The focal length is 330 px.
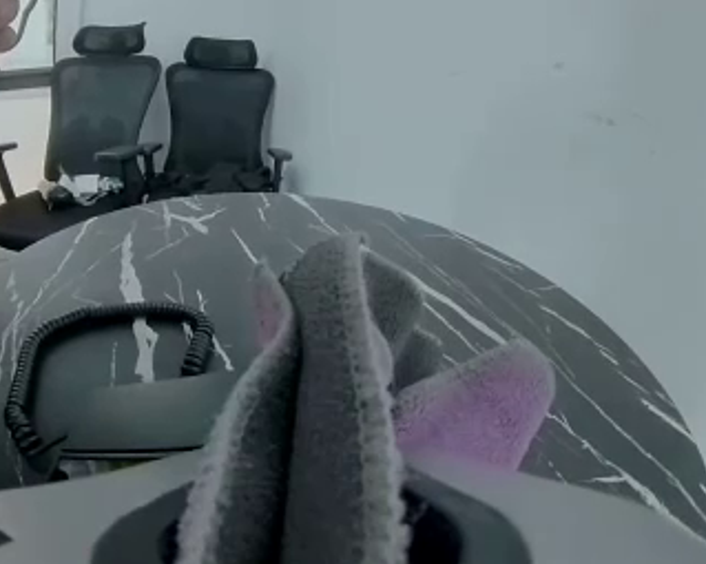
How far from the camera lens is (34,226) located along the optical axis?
79.4 centimetres

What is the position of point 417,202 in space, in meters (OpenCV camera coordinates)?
(0.183, -0.224, 0.925)

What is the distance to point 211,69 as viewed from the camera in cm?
132.0

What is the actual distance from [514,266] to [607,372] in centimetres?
23.8

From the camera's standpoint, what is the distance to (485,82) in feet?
2.234

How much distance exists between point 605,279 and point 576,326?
0.242 metres

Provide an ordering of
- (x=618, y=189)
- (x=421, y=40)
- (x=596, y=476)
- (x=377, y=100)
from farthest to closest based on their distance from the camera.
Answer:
(x=377, y=100) → (x=421, y=40) → (x=618, y=189) → (x=596, y=476)

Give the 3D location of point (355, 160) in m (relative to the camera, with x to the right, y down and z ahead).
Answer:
(0.012, -0.418, 1.104)

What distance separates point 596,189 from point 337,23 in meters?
1.039

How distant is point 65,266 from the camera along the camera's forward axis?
28.8 centimetres

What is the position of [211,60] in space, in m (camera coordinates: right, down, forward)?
(-0.647, -1.049, 1.303)

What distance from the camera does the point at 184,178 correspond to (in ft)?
4.268

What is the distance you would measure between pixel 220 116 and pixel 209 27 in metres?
0.474

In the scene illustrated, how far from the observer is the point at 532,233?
675mm

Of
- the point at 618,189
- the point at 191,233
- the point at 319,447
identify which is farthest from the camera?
the point at 618,189

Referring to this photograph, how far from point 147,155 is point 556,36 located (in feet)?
4.513

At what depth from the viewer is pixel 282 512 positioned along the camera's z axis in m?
0.069

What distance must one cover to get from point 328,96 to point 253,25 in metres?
0.742

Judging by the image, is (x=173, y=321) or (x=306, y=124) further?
(x=306, y=124)

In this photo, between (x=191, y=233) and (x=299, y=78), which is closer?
(x=191, y=233)

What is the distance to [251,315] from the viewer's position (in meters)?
0.300

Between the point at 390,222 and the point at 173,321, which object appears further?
the point at 390,222

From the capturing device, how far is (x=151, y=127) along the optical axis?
4.364 feet
